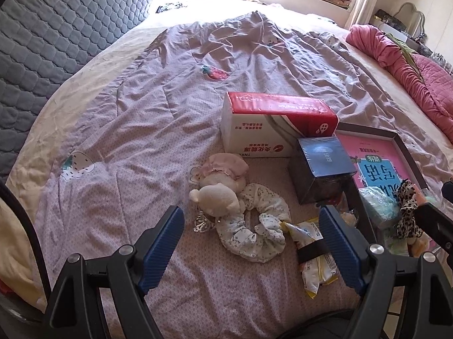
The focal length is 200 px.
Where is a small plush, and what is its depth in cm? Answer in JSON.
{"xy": [217, 200], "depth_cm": 22.1}
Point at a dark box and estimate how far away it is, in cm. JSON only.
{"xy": [320, 167], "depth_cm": 26.0}
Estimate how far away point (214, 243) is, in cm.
22.2
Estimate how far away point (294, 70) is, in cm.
55.6
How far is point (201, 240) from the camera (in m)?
0.22
